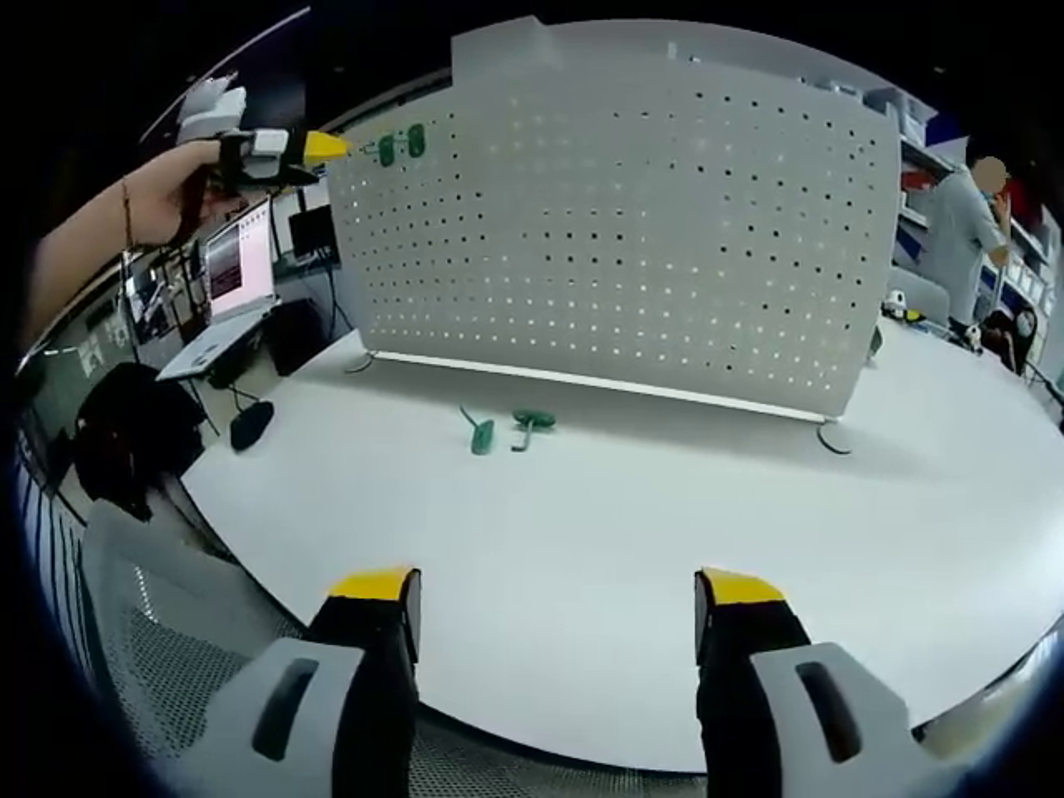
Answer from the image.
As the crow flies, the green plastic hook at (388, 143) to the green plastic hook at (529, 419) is 393 mm.
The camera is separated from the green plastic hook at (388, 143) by 310 mm.
